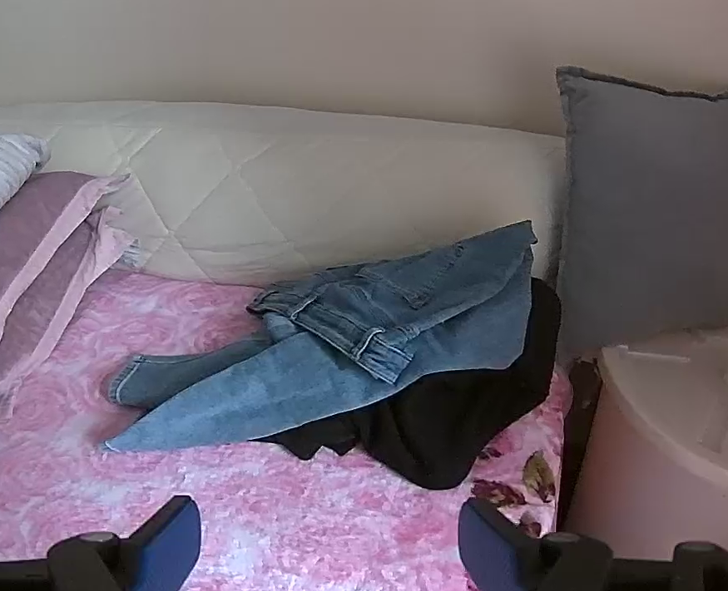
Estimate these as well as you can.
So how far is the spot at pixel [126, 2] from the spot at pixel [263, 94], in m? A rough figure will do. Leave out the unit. 0.30
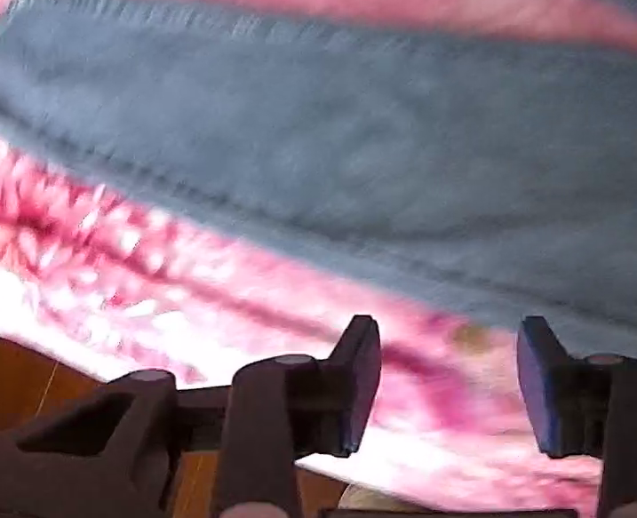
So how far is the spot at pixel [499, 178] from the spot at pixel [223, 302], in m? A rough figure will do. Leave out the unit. 0.19
